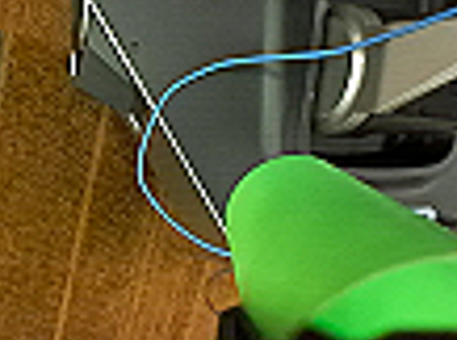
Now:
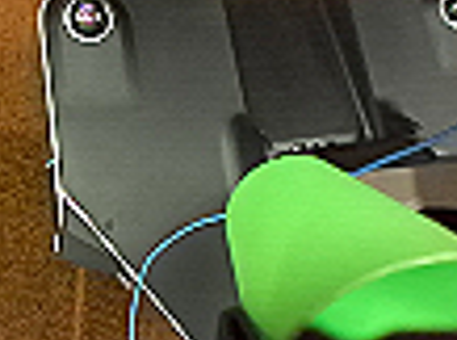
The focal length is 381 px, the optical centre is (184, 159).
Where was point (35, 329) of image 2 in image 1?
[41, 235]
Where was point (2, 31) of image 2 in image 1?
out of view
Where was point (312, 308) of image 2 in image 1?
on the gripper
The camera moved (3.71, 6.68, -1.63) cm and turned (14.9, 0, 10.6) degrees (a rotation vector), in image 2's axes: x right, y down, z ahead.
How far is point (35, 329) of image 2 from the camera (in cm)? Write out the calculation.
In image 1: (41, 235)
Lens distortion: small
Corrected for the turn = (41, 235) rotated by (-14.9, 0, -10.6) degrees = (54, 375)
Shift in y = 375 - 329 = 46 px
Pixels from centre = 375 - 159 = 216 px
Depth = (focal length · move down - pixels from centre · move ahead) / shift = (381 · 6.68 - 216 · (-1.63)) / 46 = (2545.08 - (-352.08)) / 46 = 2897.16 / 46 = 63.0 cm
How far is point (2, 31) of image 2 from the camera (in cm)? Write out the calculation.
In image 1: out of view, so can't triangulate
Depth by eye ≈ 66.4 cm
